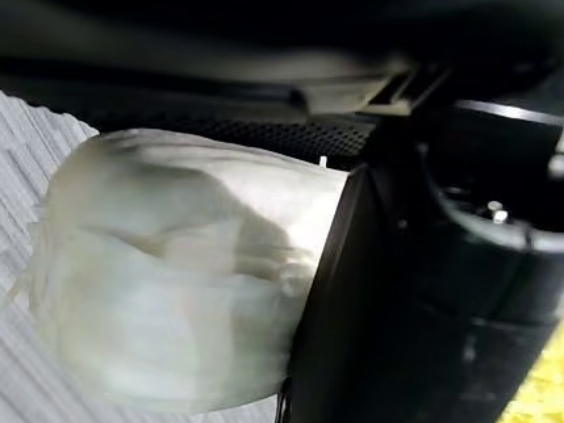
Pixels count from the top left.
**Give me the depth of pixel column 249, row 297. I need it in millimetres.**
About 76 mm from the camera.

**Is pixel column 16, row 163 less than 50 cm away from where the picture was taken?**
No.

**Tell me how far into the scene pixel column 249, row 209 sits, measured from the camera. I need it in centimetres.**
It's 8.6 cm away.

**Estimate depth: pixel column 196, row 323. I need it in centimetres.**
Approximately 7.4 cm.

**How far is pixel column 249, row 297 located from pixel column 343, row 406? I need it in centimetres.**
About 2.7 cm, straight-line.

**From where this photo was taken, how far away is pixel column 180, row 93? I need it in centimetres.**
I'd say 5.9 cm.

